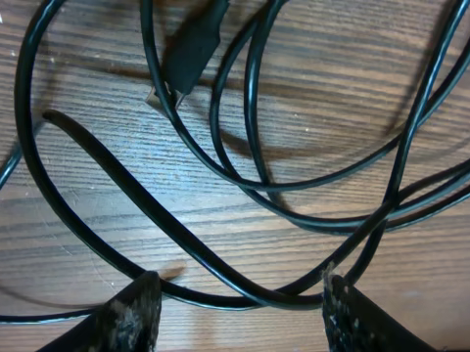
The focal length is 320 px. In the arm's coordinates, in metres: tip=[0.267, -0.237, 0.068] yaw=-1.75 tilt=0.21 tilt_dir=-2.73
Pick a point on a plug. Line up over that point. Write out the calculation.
Plug: at (191, 49)
Going straight down, the gripper lands at: (226, 157)
Error right in the picture ≈ -0.011 m
Error up in the picture ≈ 0.051 m
Picture right, in the arm's axes = (cos(yaw), sin(yaw)) = (cos(-1.75), sin(-1.75)) = (-0.178, -0.984)
Picture up, in the arm's axes = (-sin(yaw), cos(yaw)) = (0.984, -0.178)
Move = error right * picture right + error up * picture up = -0.011 * (-0.178, -0.984) + 0.051 * (0.984, -0.178) = (0.052, 0.002) m
Goal = tip + move = (0.267, -0.237) + (0.052, 0.002) = (0.319, -0.235) m
Length of the move = sqrt(0.052^2 + 0.002^2) = 0.052 m
Lined up to begin with (within 0.02 m)? 0.052 >= 0.02, so no
